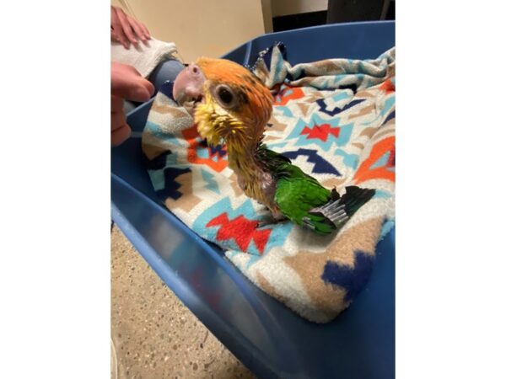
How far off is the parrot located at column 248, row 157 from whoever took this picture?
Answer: Roughly 22.0 cm
